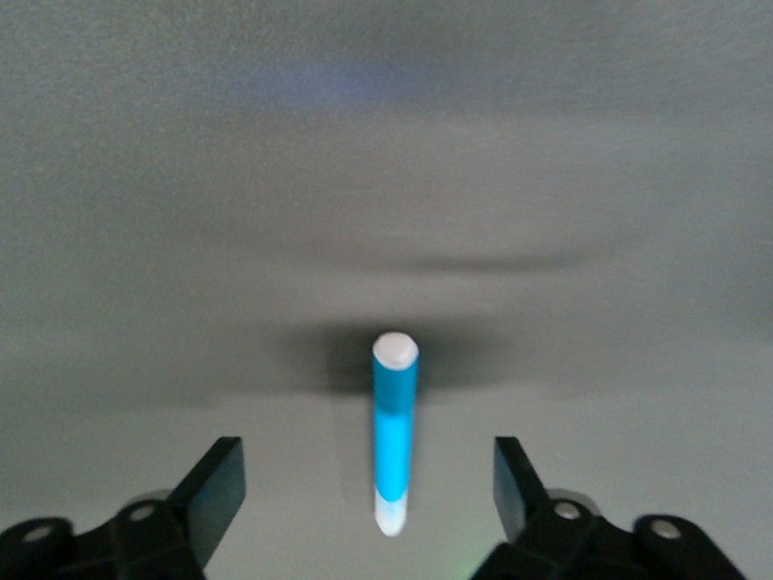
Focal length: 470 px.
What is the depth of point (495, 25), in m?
0.11
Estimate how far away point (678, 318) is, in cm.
16.5
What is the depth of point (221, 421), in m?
0.19
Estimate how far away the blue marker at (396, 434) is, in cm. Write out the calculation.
True size ~ 1.5 cm
Opposite edges: (373, 434), (413, 434)
Size in the image = 413 - 373 = 40 px
Distance from the camera = focal length * true size / size in the image = 470 * 1.5 / 40 = 17.6 cm
